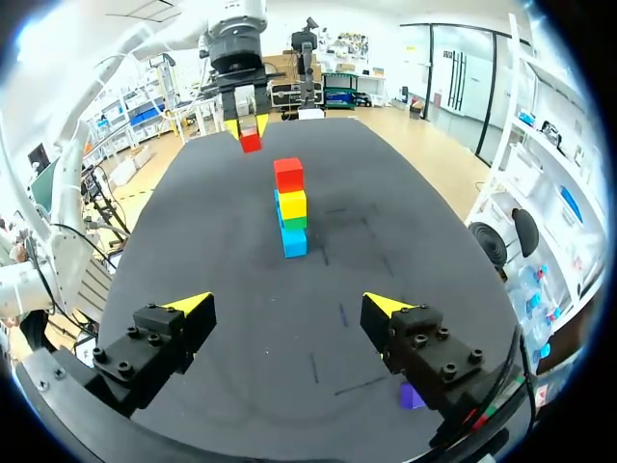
### What's farther from the viewpoint: the spot at <310, 332> or the spot at <175, 224>? Reply in plain English.
Farther: the spot at <175, 224>

### I'd like the distance from the camera to the spot at <238, 221>. Report lengths in millimeters. Reply in plain English.
Estimated at 340mm.

### Can you see whether the spot at <371, 88> or the spot at <430, 201> is farther from the camera? Reply in plain English.
It's the spot at <371, 88>.

### Next, the distance between the spot at <279, 94> and the spot at <430, 201>. Report lengths in millimeters. Reply in plain English.
My estimate is 3558mm.

### the camera and the spot at <402, 193> more than 790mm apart?
No

### Depth of the spot at <279, 94> from the viewer? Report lengths in millimeters. Reply in plain English.
Depth: 3043mm.

